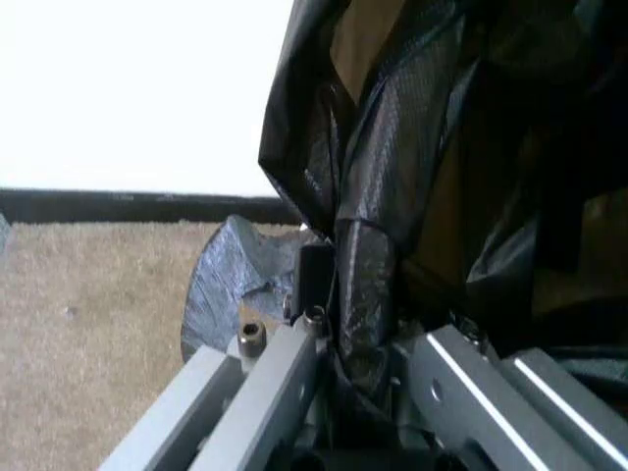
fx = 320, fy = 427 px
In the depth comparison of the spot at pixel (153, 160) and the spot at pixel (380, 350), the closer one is the spot at pixel (380, 350).
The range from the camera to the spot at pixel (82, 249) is 520 mm.
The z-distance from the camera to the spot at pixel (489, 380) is 69 mm.
